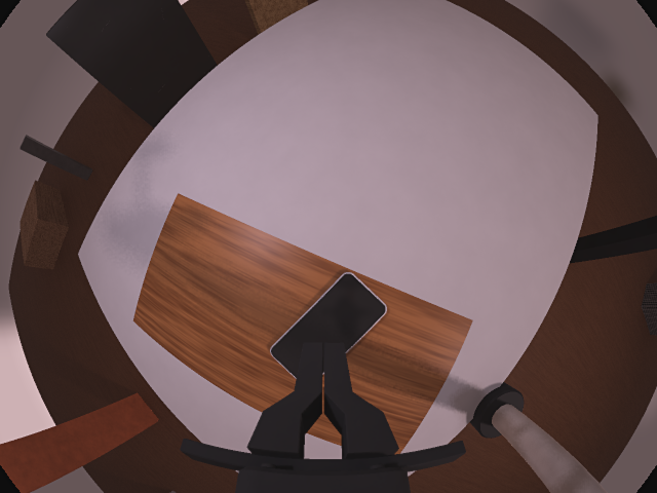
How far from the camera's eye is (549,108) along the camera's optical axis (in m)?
0.33

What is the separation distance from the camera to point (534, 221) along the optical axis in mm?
302

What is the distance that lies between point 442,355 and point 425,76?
472 mm

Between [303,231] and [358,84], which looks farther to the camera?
[358,84]

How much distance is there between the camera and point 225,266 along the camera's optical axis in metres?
0.33

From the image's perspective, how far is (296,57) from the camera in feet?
1.26

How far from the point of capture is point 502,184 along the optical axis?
0.32 meters

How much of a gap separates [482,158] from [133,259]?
630 millimetres

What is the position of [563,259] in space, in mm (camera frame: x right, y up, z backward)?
(407, -22, -287)

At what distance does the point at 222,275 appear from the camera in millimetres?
331

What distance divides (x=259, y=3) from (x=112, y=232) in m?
1.79

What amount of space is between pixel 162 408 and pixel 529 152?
7.112 ft

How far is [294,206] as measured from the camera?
33.7 cm

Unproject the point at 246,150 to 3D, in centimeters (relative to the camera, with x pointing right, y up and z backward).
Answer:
(-13.1, 15.4, -35.8)

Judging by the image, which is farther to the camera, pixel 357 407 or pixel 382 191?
pixel 382 191

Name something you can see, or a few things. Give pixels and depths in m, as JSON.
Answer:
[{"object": "phone", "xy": [331, 321], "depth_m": 0.301}]

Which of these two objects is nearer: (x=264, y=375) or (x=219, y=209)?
(x=264, y=375)

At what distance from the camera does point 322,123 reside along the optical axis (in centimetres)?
35.4
